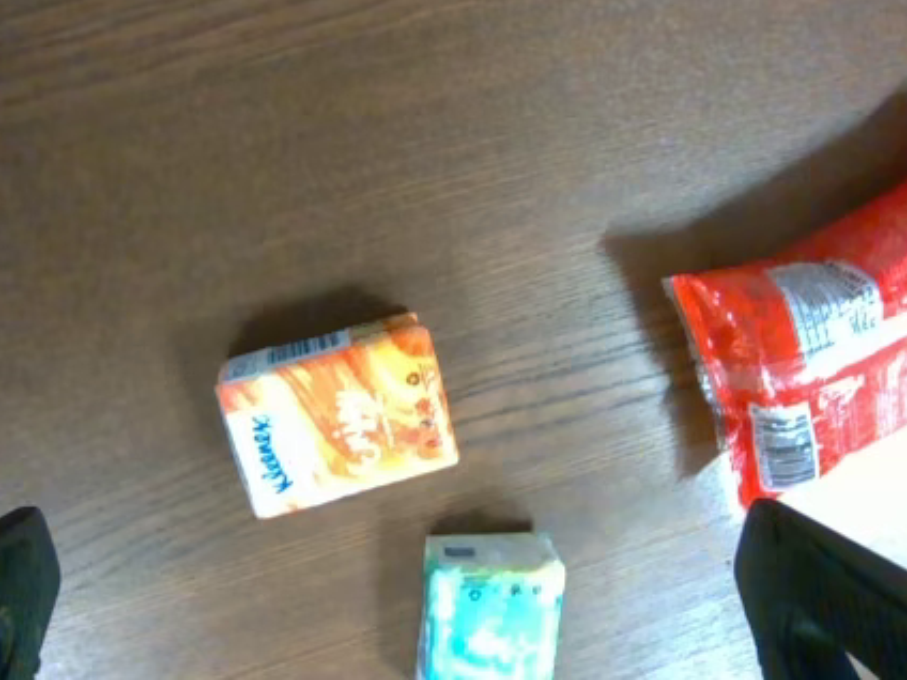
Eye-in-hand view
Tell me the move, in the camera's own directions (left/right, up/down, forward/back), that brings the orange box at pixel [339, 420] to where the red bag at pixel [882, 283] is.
Right by 18.9 cm, up by 4.7 cm and forward by 0.1 cm

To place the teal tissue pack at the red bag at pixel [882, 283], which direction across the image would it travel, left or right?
Right

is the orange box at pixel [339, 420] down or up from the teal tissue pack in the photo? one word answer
Up

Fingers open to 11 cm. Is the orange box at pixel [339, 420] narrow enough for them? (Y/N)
Y

